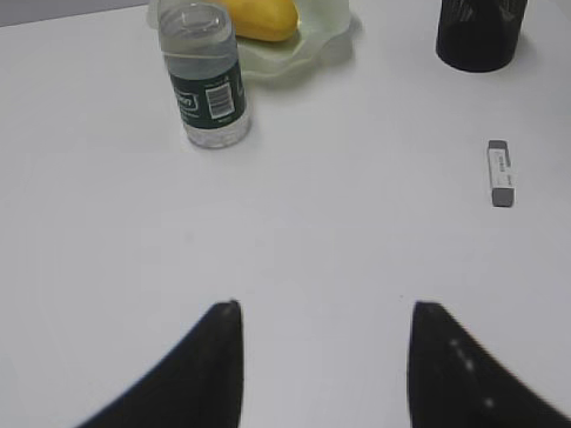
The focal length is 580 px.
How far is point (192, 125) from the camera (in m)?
0.476
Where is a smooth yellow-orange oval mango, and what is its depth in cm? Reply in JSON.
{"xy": [262, 12], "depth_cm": 57.9}
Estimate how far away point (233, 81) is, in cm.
45.7
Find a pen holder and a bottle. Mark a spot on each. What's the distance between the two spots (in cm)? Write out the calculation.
Pen holder: pixel (482, 4), depth ≈ 51.8 cm
Bottle: pixel (195, 27), depth ≈ 41.8 cm
Offset in the image plane ≈ 24.0 cm
Depth offset = 51.8 − 41.8 = 10.0 cm
Distance = √(offset in the image plane² + depth offset²) = √(24.0² + 10.0²) = 26.0 cm
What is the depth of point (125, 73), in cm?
59.1
